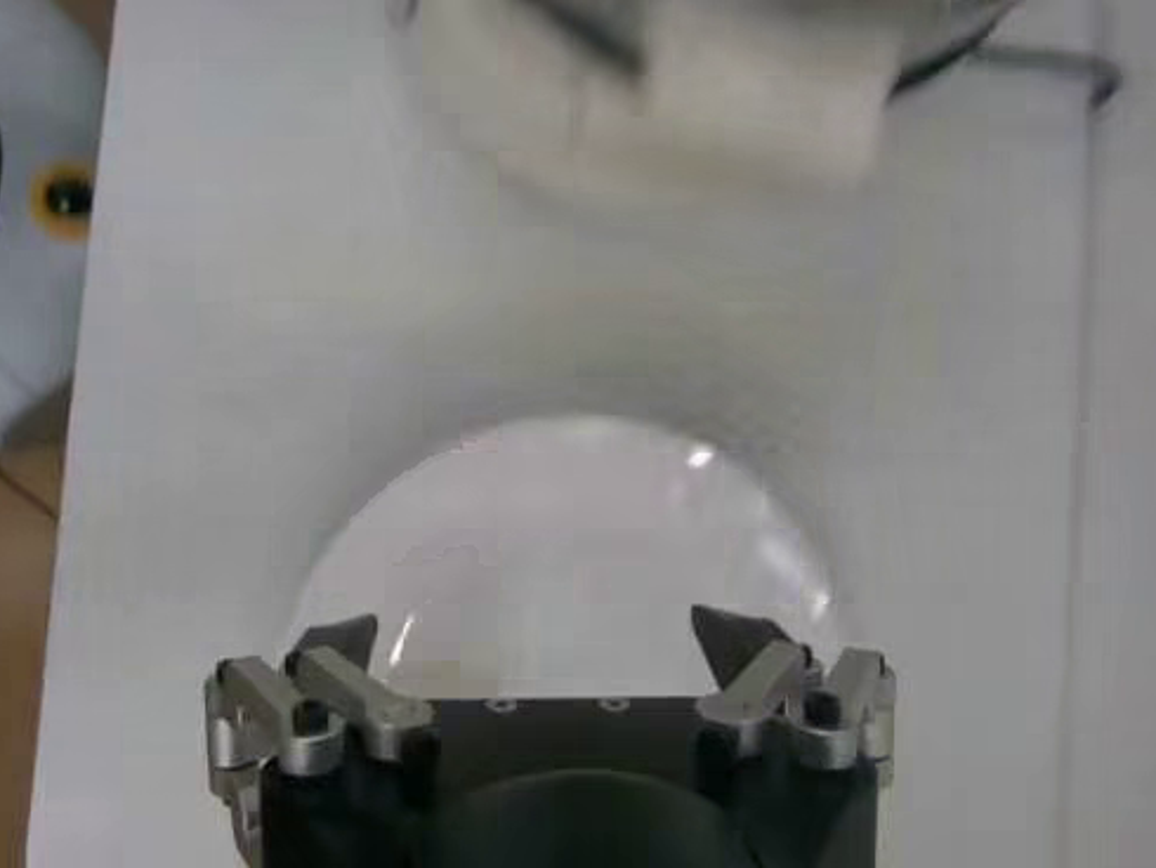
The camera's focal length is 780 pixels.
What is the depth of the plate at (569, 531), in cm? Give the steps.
Real size ≈ 26.6 cm
Edges: (321, 560), (811, 554)
Size in the image = √((811 - 321)² + (560 - 554)²) = 490 px
Distance = focal length × real size / size in the image = 780 × 26.6 / 490 = 42.3 cm
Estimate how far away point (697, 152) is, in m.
0.26
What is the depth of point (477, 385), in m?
0.42
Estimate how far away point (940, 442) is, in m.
0.47
